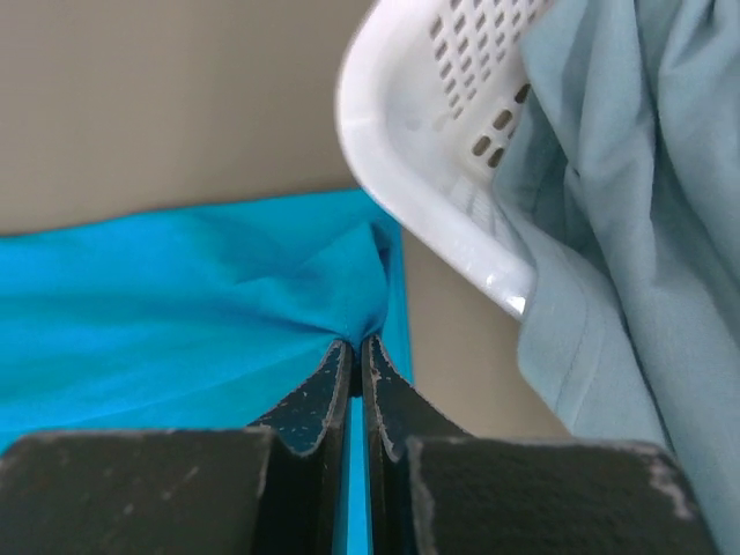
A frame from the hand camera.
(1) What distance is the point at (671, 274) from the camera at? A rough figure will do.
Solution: about 14 centimeters
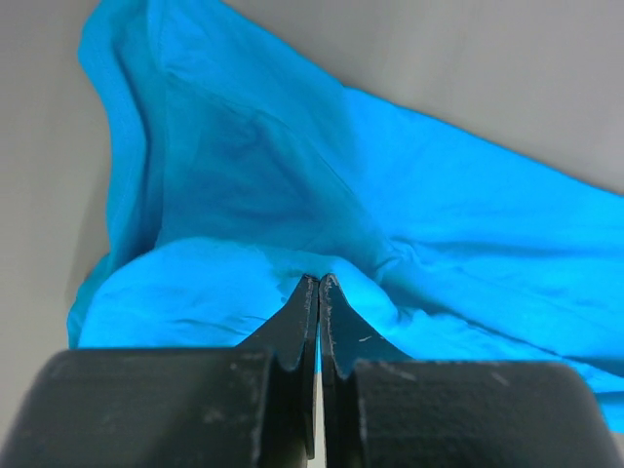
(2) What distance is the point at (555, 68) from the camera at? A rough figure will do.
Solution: about 28 centimeters
